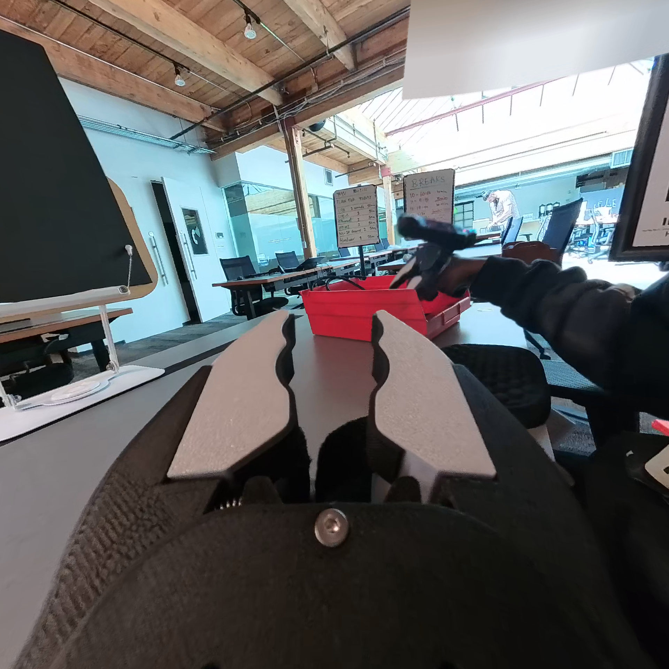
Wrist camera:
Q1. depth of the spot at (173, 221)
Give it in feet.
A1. 15.0 ft.

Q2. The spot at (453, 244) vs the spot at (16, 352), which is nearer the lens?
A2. The spot at (453, 244).

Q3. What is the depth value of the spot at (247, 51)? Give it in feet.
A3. 11.6 ft.

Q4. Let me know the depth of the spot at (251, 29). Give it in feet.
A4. 9.7 ft.

